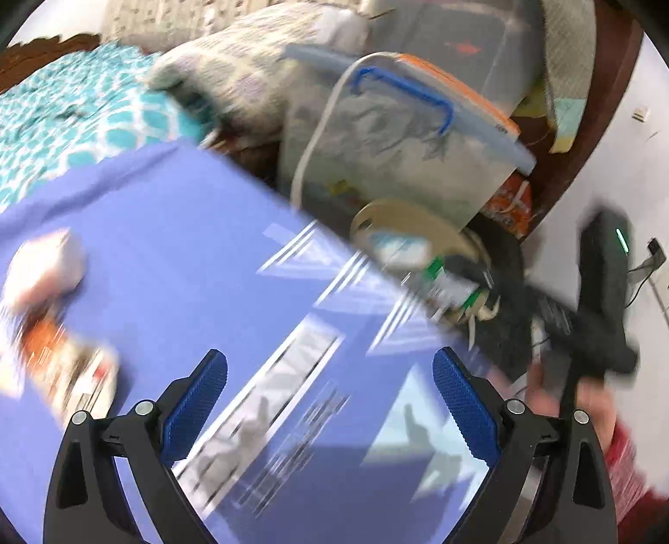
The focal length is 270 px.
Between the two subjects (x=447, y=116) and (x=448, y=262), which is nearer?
(x=448, y=262)

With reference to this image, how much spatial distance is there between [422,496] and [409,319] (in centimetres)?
15.8

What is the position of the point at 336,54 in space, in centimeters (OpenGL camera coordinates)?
(0.4, 32.7, -30.1)

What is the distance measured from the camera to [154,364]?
15.0cm

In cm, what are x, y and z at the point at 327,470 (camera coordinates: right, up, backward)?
(-0.4, -12.9, -13.8)

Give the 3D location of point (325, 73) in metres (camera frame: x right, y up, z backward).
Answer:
(-0.014, 0.315, -0.335)

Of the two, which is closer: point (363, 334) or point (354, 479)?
point (354, 479)

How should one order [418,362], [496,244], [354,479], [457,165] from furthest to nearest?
[496,244] > [457,165] > [418,362] > [354,479]

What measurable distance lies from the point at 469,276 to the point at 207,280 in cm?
20.7

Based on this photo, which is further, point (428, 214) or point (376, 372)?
point (428, 214)

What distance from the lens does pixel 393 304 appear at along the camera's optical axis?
0.242 metres

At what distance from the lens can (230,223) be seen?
26.4cm

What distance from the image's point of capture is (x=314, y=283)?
240 mm

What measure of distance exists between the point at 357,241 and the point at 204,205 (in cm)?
18.6

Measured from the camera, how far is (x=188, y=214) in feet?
0.839

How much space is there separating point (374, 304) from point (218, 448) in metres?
0.175

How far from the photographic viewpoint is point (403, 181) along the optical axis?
422mm

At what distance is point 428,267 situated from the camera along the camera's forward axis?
326mm

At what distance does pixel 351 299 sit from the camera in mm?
237

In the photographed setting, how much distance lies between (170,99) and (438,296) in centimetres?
67.0

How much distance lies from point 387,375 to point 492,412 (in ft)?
0.461

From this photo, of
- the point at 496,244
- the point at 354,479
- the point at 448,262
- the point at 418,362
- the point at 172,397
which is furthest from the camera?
the point at 496,244

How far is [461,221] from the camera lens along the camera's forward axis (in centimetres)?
45.1
